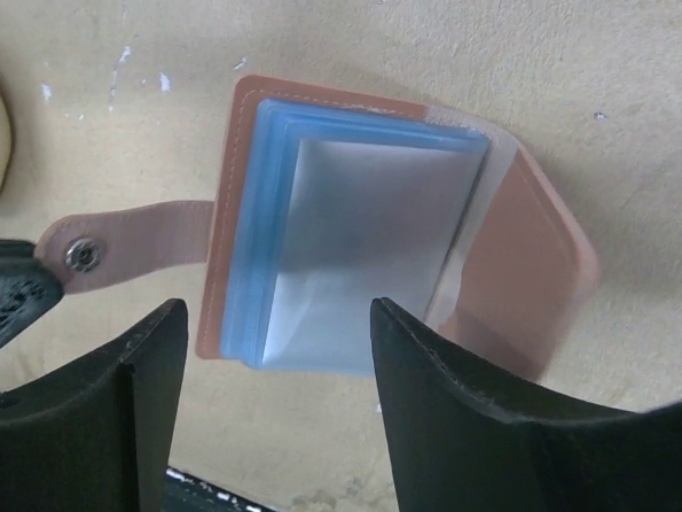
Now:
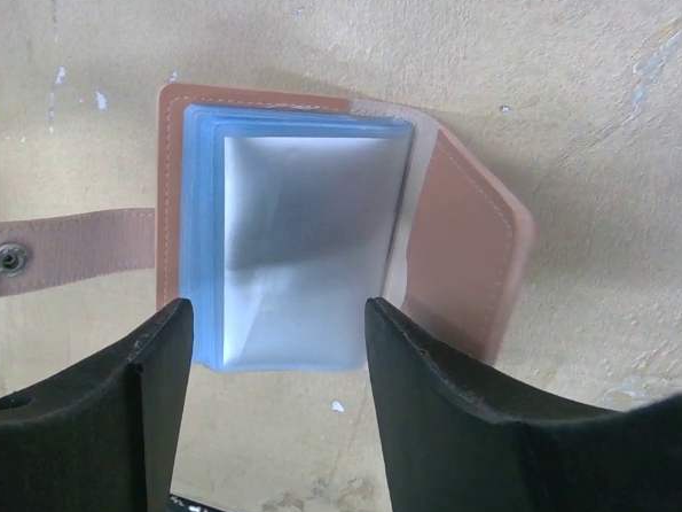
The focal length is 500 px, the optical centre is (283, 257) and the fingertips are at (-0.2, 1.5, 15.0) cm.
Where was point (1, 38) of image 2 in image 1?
[68, 12]
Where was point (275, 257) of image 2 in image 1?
[330, 262]
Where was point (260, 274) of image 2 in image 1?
[313, 278]
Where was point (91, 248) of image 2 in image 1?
[154, 242]
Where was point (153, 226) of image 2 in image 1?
[210, 221]
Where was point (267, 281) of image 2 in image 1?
[320, 286]
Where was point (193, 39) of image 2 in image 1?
[266, 24]
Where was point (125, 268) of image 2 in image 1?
[180, 262]
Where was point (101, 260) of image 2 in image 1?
[161, 254]
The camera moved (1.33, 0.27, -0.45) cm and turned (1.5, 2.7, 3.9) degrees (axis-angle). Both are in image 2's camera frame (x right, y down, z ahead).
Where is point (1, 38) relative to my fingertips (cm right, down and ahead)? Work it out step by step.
Match in image 1: (68, 12)
Lens distortion: small
With the camera's turn undone = (68, 12) rotated by (-1.5, -2.7, -3.9) degrees = (26, 39)
Disparity in x = 26 - 1 = 25 px
Pixels from centre = 26 - 283 = -257 px
Depth = (focal length * move right - pixels from centre * move ahead) / disparity = (500 * 1.33 - (-257) * (-0.45)) / 25 = (665 - 115.65) / 25 = 549.35 / 25 = 22.0 cm
Right of the camera ~ -12.6 cm
Down from the camera ~ -9.8 cm
Offset = (right, down, depth) - fingertips = (-12.6, -9.8, 22.0) - (-0.2, 1.5, 15.0) = (-12.4, -11.3, 7.0) cm
Between the fingers? no
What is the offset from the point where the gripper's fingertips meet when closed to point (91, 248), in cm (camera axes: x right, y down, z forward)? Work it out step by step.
Match in image 1: (154, 242)
Lens distortion: small
With the camera's turn undone = (154, 242) rotated by (-1.5, -2.7, -3.9) degrees = (128, 265)
Disparity in x = 128 - 91 = 37 px
Pixels from centre = 128 - 283 = -155 px
Depth = (focal length * move right - pixels from centre * move ahead) / disparity = (500 * 1.33 - (-155) * (-0.45)) / 37 = (665 - 69.75) / 37 = 595.25 / 37 = 16.1 cm
Right of the camera = (x - centre x) * depth / focal length = (91 - 283) * 16.1 / 500 = -6.2 cm
Down from the camera = (y - centre y) * depth / focal length = (248 - 257) * 16.1 / 500 = -0.3 cm
Offset = (right, down, depth) - fingertips = (-6.2, -0.3, 16.1) - (-0.2, 1.5, 15.0) = (-6.0, -1.8, 1.1) cm
Between the fingers? no
